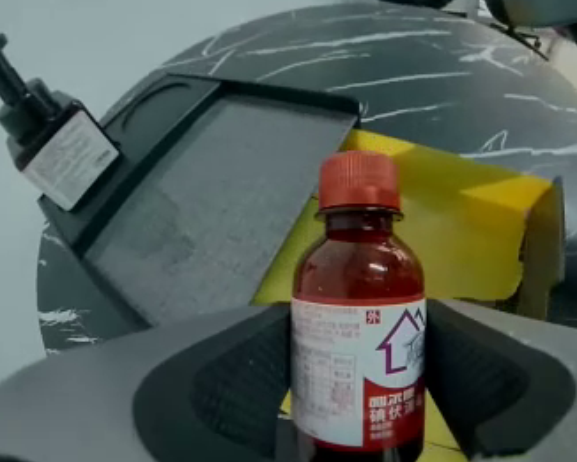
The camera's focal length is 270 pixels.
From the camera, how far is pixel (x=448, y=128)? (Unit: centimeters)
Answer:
Roughly 22.9 cm.
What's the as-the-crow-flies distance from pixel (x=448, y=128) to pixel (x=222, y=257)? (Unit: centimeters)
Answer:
Close to 24.4 cm.
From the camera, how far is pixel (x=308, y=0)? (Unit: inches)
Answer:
Depth: 45.0 in.
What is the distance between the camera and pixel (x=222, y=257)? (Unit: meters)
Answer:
0.167 m, roughly.
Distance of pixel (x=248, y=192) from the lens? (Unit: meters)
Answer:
Close to 0.184 m.
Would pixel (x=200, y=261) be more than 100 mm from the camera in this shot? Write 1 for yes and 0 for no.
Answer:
1
